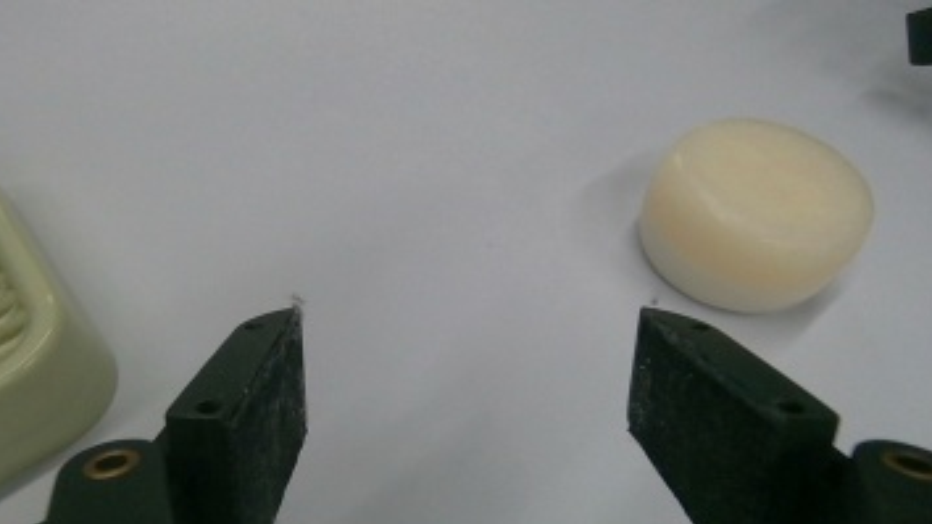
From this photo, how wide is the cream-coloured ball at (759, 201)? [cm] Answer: 6.0 cm.
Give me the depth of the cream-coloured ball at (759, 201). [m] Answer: 0.173 m.
